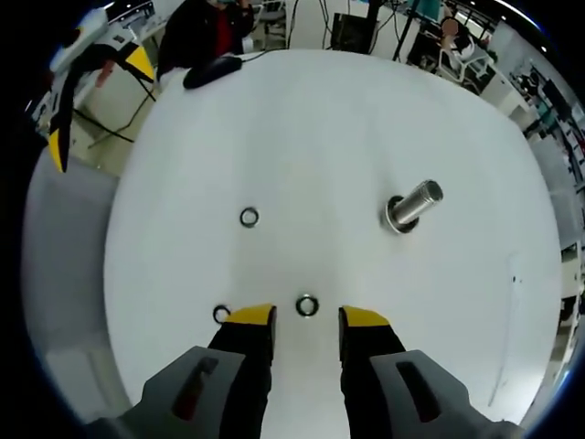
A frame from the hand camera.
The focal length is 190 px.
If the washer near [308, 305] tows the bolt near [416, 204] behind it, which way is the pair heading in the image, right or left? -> left
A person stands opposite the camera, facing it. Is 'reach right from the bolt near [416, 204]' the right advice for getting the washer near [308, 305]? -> yes
